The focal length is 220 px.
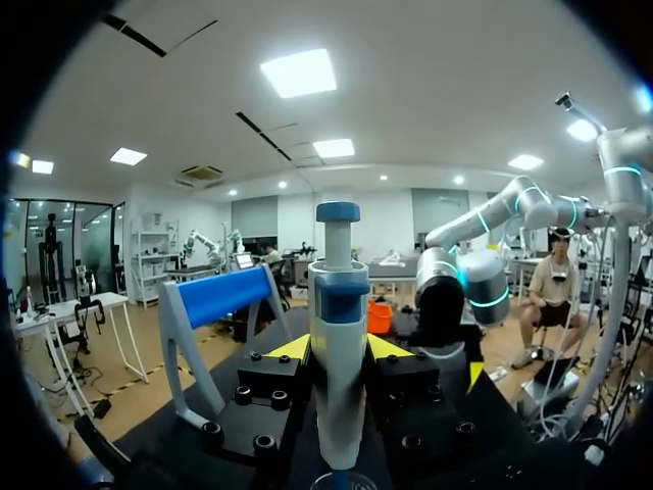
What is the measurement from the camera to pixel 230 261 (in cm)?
292.1

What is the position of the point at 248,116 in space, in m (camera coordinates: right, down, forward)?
(-1.052, -1.646, 2.024)

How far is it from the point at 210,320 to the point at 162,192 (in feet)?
16.780

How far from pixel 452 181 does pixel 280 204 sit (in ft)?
14.567

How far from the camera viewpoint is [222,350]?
6.256 feet

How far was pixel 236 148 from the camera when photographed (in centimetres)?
280.6

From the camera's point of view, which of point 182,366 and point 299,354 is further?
point 182,366

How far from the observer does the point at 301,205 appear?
216.19 inches

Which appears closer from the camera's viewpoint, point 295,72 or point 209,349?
point 295,72

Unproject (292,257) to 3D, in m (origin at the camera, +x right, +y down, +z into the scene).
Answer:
(-1.040, 0.046, 4.953)

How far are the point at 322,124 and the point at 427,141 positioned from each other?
1.649 m

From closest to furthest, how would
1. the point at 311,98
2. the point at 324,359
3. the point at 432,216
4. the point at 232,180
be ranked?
the point at 324,359
the point at 311,98
the point at 232,180
the point at 432,216

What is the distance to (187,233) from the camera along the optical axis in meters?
4.333

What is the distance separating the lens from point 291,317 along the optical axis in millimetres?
900

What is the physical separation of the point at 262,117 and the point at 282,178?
219.4 centimetres

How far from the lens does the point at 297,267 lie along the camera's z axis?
4.248 metres

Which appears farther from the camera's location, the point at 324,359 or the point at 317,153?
the point at 317,153

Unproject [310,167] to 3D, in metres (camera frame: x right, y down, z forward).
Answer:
(-0.522, -1.725, 3.995)

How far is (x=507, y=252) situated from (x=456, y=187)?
2.350 metres

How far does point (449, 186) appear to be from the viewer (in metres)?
4.919

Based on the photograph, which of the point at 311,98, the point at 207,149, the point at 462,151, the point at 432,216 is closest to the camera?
the point at 311,98

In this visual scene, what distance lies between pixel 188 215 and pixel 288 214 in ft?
8.717

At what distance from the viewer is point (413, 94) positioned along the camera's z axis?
1.727m
